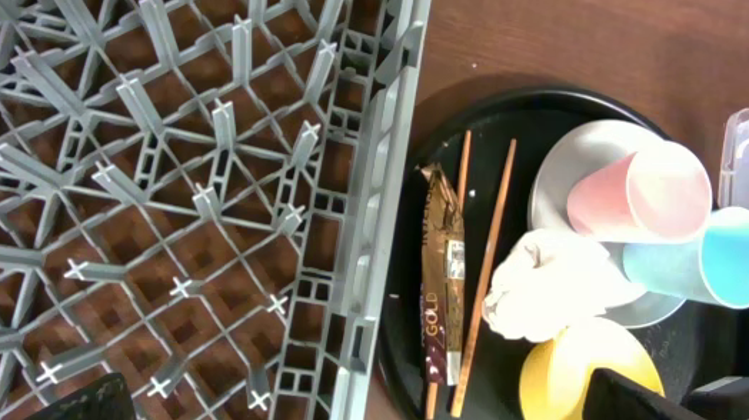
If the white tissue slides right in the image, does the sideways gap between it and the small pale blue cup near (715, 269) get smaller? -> Yes
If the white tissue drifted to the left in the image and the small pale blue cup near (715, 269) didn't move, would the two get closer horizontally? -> No
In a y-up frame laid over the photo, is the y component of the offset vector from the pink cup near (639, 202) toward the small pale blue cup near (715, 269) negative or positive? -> Negative
